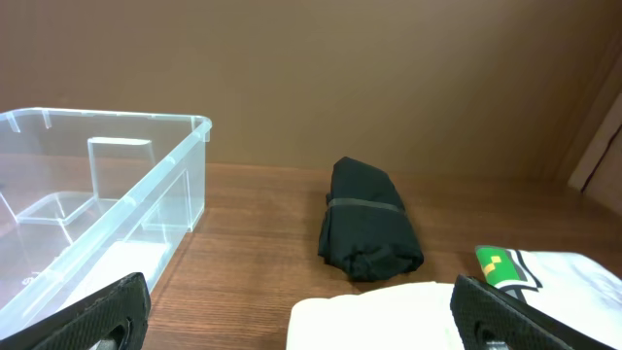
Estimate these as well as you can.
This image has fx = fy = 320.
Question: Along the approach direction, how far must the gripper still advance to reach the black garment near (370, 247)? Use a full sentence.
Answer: The forward offset of the black garment from the gripper's fingertips along the gripper's axis is 8.2 inches.

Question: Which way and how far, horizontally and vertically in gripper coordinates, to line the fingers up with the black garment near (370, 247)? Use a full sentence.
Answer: To center the black garment near (370, 247) on the tool axis, the gripper moves 2.6 inches to the right and 5.7 inches down.

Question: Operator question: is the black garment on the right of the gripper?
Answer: yes

